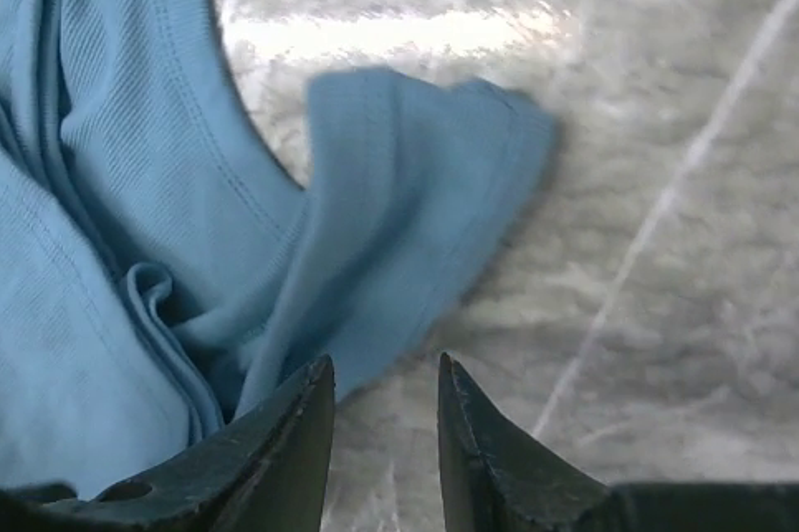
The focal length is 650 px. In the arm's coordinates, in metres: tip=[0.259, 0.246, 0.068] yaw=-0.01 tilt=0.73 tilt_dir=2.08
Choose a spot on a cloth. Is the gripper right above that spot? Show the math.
Cloth: pixel (101, 271)
Going straight down, the gripper lands at: (467, 309)
Gap right in the image ≈ -0.120 m
Gap up in the image ≈ 0.007 m
Image right, in the arm's axes = (cos(yaw), sin(yaw)) = (cos(-0.01), sin(-0.01)) = (1.000, -0.010)
Image up, in the arm's axes = (-sin(yaw), cos(yaw)) = (0.010, 1.000)
Move = gap right × image right + gap up × image up = -0.120 × (1.000, -0.010) + 0.007 × (0.010, 1.000) = (-0.120, 0.008) m
New position = tip + move = (0.259, 0.246) + (-0.120, 0.008) = (0.139, 0.254) m
Length of the move = √((-0.120)² + 0.008²) = 0.120 m
Lined up (within 0.02 m)? 0.120 ≥ 0.02, so no
